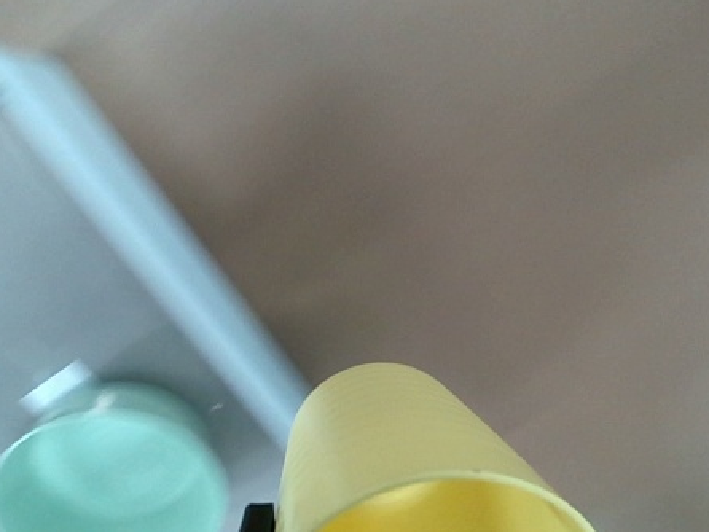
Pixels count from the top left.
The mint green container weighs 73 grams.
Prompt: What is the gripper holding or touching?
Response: a yellow cup

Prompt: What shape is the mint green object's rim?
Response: round

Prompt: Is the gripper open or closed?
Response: can't tell, mostly out of view

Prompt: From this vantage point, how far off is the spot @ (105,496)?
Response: 14.2 in

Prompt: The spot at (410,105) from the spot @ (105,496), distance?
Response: 11.3 in

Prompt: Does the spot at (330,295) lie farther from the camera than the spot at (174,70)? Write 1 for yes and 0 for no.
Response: 1

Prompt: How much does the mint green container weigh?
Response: 73 grams

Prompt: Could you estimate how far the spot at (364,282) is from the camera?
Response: 13.6 in

